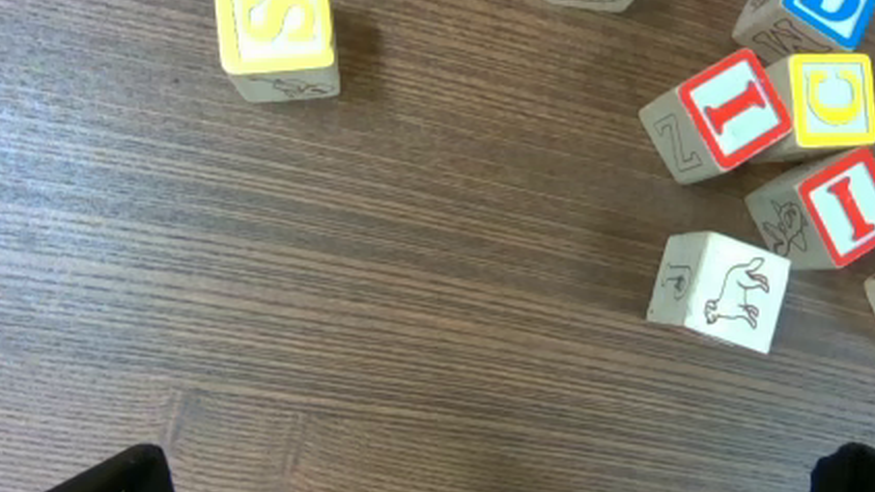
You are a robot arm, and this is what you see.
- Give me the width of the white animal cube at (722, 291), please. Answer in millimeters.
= 40
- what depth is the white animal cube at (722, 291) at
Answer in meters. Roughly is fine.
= 0.20
